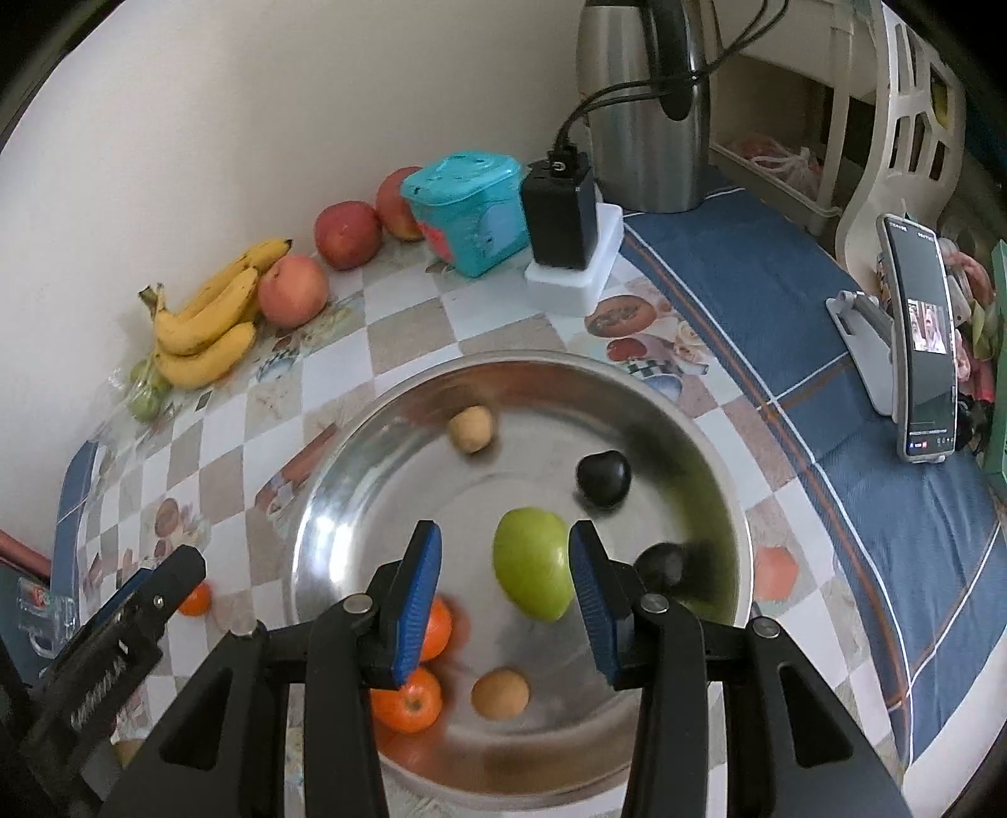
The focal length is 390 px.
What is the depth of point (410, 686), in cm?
14.5
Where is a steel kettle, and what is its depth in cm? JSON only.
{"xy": [648, 148], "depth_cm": 26.0}
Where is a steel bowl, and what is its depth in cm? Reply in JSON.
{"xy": [393, 470], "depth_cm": 22.5}
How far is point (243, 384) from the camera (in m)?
0.309
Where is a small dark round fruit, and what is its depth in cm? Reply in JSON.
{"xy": [603, 476], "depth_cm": 18.1}
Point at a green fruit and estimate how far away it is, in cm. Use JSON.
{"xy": [529, 540], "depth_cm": 16.0}
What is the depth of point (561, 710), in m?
0.150
